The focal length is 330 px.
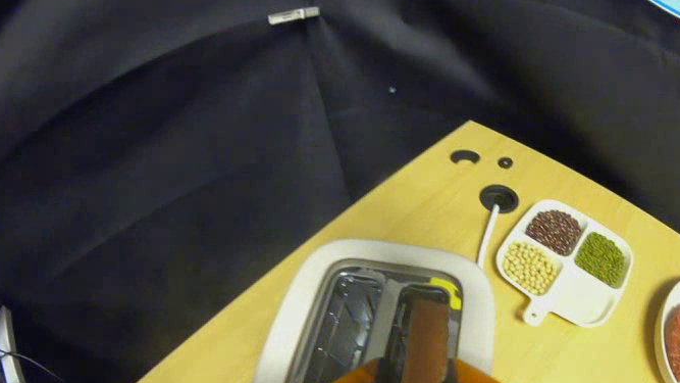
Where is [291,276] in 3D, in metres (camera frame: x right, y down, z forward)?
(-0.063, 0.115, 0.394)

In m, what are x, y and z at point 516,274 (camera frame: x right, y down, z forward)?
(0.190, 0.101, 0.316)

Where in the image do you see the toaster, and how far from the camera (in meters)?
[301, 313], 0.185 meters

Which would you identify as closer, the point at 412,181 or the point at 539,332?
the point at 539,332

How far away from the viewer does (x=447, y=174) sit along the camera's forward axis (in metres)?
0.481

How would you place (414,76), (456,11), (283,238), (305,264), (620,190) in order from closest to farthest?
(305,264)
(620,190)
(456,11)
(414,76)
(283,238)

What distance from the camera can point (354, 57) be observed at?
715mm

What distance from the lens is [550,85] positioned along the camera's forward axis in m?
0.426

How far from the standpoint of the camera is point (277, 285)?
1.278 feet

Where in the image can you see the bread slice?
(419, 369)

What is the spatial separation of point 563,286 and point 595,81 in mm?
341

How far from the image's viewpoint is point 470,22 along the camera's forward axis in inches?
18.58

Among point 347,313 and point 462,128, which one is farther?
point 462,128

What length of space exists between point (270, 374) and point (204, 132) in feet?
2.033

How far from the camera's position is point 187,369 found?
0.320m

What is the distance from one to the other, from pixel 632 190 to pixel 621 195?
26 millimetres

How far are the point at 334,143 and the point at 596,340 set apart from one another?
773mm

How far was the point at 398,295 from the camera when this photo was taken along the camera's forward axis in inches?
7.20

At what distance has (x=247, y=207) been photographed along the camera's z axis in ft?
2.631
